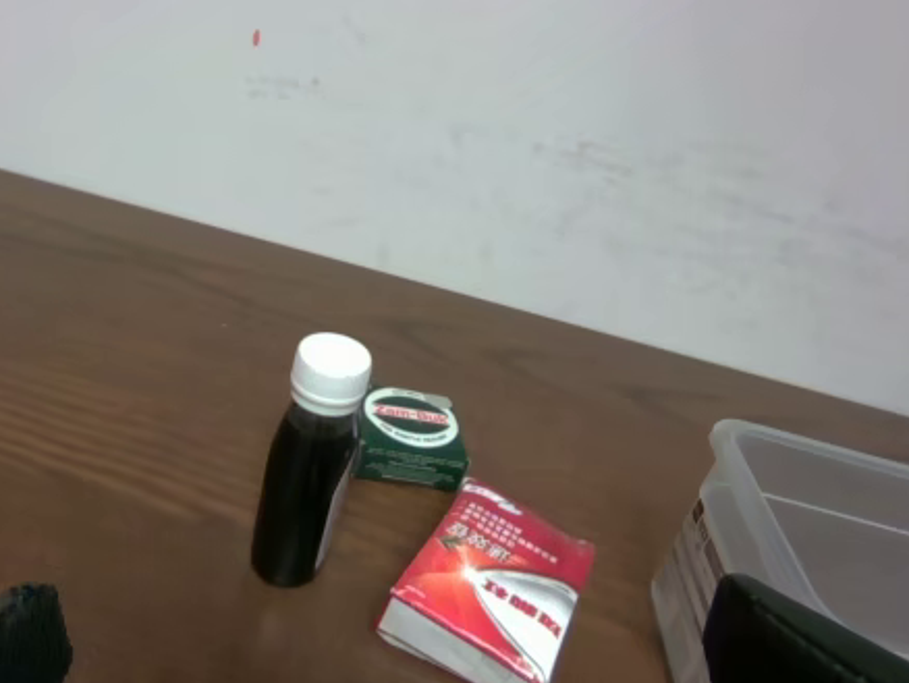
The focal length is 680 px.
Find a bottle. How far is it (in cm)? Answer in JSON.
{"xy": [308, 470], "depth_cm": 26.6}
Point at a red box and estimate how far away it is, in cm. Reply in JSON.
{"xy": [478, 613], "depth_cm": 26.9}
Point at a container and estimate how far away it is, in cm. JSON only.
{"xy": [878, 538], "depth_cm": 32.7}
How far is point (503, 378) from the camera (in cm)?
50.9
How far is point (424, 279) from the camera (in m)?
0.62
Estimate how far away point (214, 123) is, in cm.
58.3
